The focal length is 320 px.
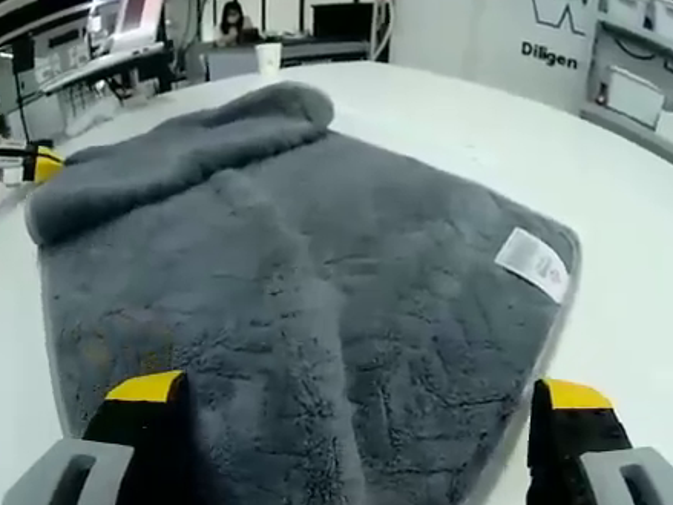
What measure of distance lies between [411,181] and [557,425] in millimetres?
219

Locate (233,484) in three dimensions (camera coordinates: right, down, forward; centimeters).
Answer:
(-3.7, 8.3, 9.1)

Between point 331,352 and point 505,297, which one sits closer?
point 331,352

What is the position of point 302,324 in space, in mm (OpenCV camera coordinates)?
(-16, 34, 149)

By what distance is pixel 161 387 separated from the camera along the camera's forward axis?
90 millimetres

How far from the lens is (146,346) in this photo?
0.14 m

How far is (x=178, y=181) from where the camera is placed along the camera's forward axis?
0.25 m

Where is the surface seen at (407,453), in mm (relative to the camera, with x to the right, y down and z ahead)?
(25, 75, 102)

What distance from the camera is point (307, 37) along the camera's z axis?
8.184 feet

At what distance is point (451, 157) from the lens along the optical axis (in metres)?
0.32

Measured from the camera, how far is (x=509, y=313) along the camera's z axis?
152mm

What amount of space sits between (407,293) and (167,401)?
123 millimetres

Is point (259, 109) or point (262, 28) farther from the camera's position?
point (262, 28)

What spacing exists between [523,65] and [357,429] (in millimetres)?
2674

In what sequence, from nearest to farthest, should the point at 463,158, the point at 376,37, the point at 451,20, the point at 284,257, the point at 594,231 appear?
the point at 284,257, the point at 594,231, the point at 463,158, the point at 451,20, the point at 376,37

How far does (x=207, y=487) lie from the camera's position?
0.09 meters

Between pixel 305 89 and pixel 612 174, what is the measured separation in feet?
1.46

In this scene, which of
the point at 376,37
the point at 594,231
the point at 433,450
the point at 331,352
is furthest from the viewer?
the point at 376,37

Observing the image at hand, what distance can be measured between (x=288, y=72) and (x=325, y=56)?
72.95 inches

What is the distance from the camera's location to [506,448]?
0.10m

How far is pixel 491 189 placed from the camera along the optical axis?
0.26 m

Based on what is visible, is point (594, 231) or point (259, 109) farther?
point (259, 109)

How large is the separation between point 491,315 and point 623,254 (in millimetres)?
171
